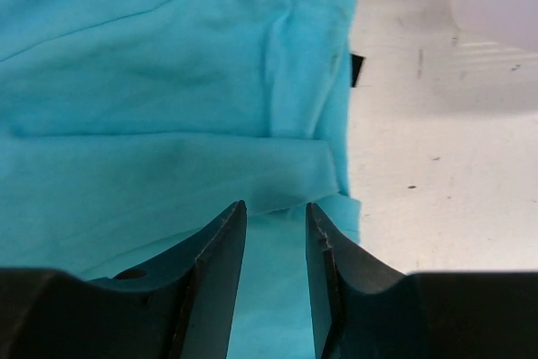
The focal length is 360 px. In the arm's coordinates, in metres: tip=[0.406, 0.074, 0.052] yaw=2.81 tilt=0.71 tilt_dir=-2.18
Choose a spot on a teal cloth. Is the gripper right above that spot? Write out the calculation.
Teal cloth: pixel (175, 80)
Going straight down, the gripper lands at: (266, 198)
Error right in the picture ≈ -0.039 m
Error up in the picture ≈ 0.054 m
Picture right, in the arm's axes = (cos(yaw), sin(yaw)) = (cos(2.81), sin(2.81)) = (-0.946, 0.326)
Picture up, in the arm's axes = (-sin(yaw), cos(yaw)) = (-0.326, -0.946)
Move = error right · picture right + error up · picture up = -0.039 · (-0.946, 0.326) + 0.054 · (-0.326, -0.946) = (0.019, -0.064) m
New position = tip + move = (0.406, 0.074) + (0.019, -0.064) = (0.425, 0.010) m
Length of the move = √(0.019² + (-0.064)²) = 0.067 m
Lined up (within 0.02 m)? 0.067 ≥ 0.02, so no
